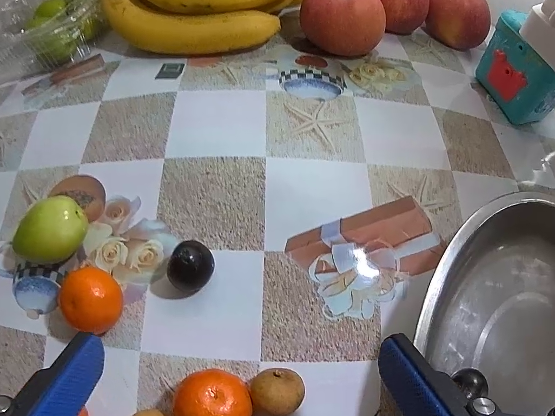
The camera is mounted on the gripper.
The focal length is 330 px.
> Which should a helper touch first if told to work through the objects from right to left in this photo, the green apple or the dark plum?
The dark plum.
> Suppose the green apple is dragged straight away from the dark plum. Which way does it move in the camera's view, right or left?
Left.
